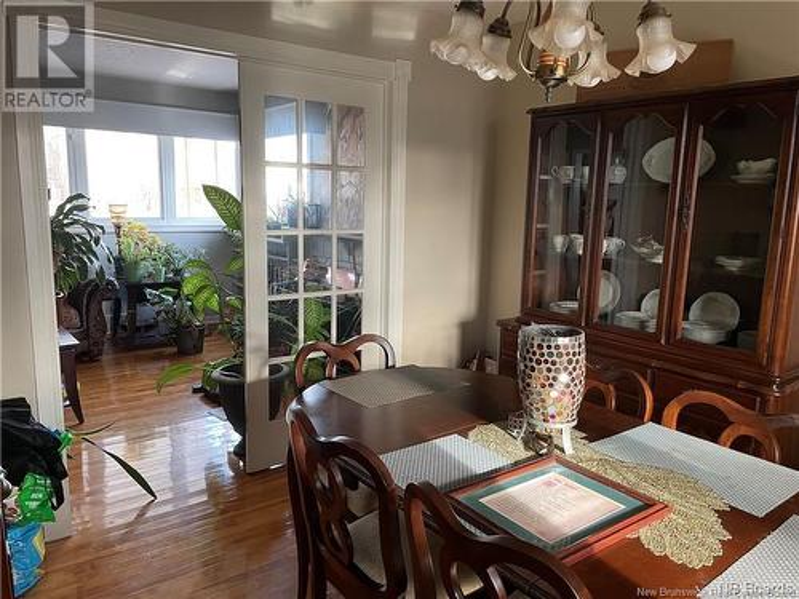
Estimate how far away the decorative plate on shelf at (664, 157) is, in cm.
248.6
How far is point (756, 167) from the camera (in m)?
2.184
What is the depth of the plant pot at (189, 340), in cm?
522.3
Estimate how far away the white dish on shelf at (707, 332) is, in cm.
232.8
